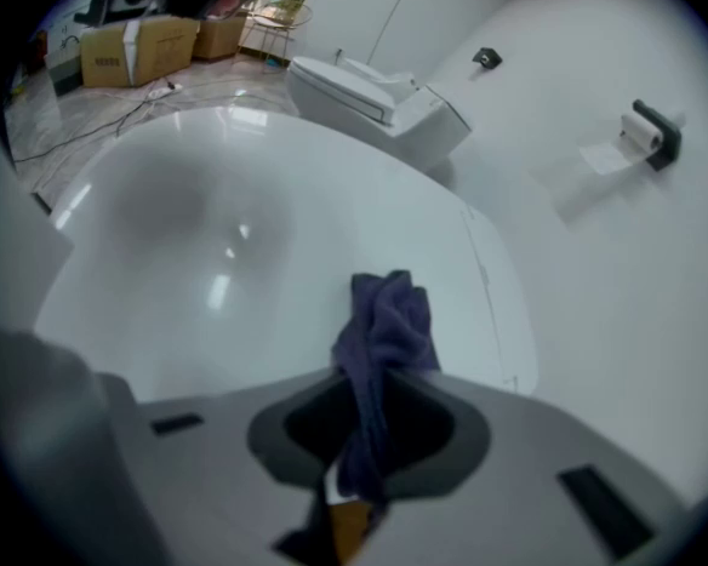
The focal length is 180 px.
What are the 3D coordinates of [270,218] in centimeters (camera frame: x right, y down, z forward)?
(-6.2, -4.7, 12.7)

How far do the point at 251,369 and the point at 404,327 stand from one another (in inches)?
3.65

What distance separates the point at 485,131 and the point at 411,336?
3.390 feet

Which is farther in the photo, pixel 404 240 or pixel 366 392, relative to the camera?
pixel 404 240

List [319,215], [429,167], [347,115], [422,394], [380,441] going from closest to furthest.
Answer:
[422,394] < [380,441] < [319,215] < [347,115] < [429,167]

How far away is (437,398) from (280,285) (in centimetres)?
10.7

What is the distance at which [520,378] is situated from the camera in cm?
20.6

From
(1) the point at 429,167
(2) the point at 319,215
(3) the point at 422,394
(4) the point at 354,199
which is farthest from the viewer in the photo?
(1) the point at 429,167

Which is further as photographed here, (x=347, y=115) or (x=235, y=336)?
(x=347, y=115)

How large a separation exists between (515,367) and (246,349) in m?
0.343

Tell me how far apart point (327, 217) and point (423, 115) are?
26.88 inches

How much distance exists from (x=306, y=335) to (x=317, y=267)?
0.048 meters

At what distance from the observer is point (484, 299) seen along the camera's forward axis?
0.222 meters

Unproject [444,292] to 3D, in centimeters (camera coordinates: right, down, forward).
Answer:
(9.9, 1.1, 18.6)

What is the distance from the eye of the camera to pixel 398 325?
10.9 cm

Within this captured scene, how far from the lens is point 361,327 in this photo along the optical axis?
11.5cm

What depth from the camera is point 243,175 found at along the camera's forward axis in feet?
0.414

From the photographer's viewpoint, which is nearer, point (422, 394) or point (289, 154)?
point (422, 394)

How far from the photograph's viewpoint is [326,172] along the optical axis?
169 millimetres

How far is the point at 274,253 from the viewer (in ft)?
0.395

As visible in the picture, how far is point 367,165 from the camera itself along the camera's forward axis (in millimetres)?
206

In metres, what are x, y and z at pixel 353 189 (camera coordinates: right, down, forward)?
(-0.002, -0.097, 0.177)

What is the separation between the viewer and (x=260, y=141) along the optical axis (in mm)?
144
